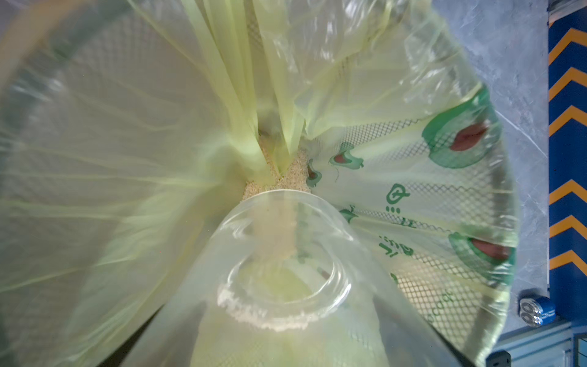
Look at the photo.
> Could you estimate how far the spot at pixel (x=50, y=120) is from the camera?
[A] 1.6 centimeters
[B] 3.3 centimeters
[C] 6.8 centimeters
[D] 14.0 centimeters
[C] 6.8 centimeters
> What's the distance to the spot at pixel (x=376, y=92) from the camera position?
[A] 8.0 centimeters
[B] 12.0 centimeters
[B] 12.0 centimeters
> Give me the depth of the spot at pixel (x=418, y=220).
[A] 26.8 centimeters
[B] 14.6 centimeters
[B] 14.6 centimeters
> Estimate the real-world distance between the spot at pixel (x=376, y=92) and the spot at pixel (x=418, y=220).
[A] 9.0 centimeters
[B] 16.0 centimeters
[A] 9.0 centimeters
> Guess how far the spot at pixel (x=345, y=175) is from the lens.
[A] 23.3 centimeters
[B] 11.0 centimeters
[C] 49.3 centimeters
[A] 23.3 centimeters
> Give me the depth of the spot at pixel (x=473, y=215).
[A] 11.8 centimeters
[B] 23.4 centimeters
[A] 11.8 centimeters
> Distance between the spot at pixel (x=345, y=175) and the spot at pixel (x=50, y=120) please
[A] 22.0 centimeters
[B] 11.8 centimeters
[A] 22.0 centimeters
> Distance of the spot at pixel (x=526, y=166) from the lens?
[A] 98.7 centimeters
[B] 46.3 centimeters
[B] 46.3 centimeters
